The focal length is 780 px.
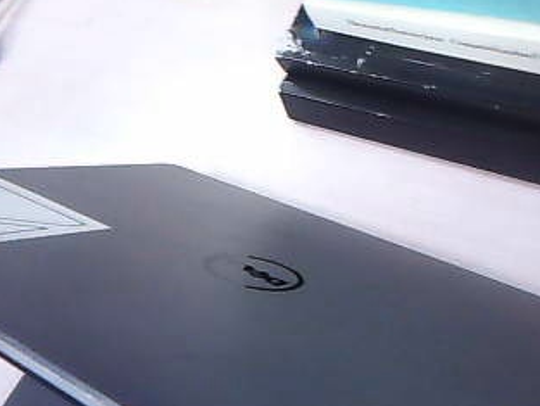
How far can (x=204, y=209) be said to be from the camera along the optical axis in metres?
0.40

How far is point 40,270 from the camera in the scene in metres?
0.26

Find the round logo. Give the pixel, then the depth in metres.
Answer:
[259, 275], 0.305 metres

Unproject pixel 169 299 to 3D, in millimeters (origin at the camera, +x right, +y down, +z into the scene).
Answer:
(-33, 32, 258)

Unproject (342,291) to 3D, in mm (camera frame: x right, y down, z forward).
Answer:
(28, 35, 307)

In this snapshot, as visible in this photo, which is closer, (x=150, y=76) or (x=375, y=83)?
(x=375, y=83)

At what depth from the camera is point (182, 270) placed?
0.949 ft

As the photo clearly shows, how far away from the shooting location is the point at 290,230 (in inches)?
15.36

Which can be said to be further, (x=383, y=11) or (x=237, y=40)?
(x=237, y=40)

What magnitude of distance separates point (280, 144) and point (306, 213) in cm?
6.0

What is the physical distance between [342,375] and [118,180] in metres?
0.22

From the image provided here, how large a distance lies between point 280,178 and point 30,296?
24.8cm

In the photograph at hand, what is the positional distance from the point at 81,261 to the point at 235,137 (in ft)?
0.77

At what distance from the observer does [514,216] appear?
1.294ft

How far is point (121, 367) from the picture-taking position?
0.20m

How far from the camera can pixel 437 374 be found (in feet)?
0.80

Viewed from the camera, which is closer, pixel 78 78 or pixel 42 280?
pixel 42 280

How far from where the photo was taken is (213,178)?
1.566 feet
